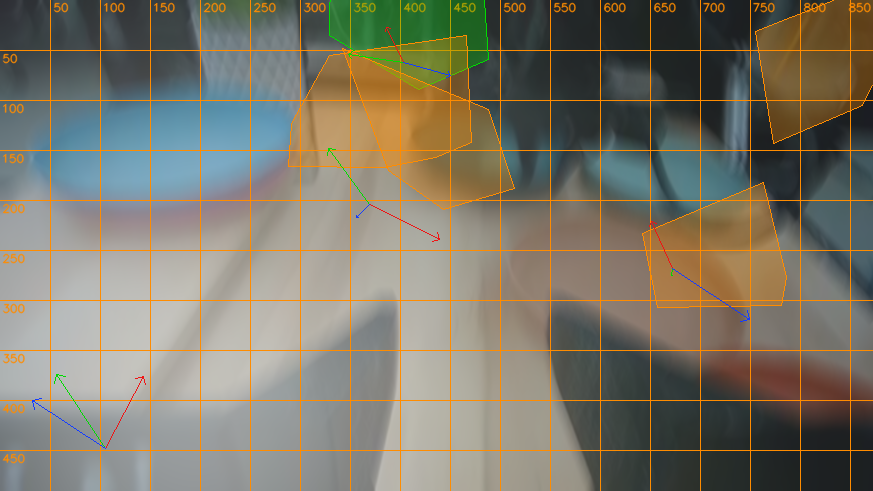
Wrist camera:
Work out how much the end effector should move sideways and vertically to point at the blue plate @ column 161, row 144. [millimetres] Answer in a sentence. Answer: Move 266 mm left and 10 mm up.
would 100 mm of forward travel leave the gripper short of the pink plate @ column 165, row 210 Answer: yes
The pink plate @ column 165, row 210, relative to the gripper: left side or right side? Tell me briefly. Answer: Left.
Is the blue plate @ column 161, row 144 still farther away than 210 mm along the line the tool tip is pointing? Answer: yes
